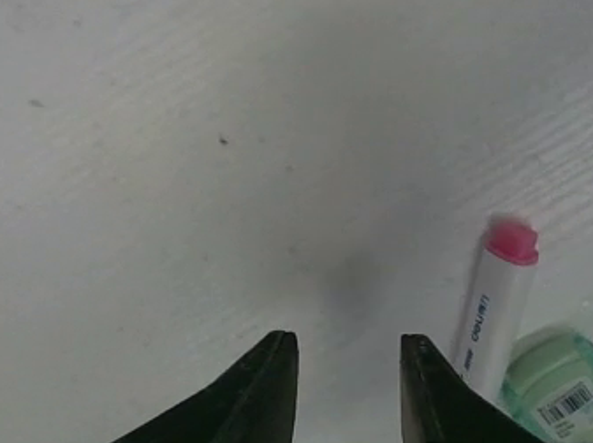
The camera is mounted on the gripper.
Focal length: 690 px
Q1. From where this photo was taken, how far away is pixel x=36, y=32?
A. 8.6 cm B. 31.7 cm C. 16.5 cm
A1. C

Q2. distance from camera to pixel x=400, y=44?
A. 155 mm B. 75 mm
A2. A

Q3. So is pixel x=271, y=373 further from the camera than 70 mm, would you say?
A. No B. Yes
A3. B

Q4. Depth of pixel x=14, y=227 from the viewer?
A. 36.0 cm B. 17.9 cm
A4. B

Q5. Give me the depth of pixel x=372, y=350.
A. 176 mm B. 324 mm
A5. A

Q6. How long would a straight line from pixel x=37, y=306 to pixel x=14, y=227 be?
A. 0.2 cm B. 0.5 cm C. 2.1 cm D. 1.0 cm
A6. C

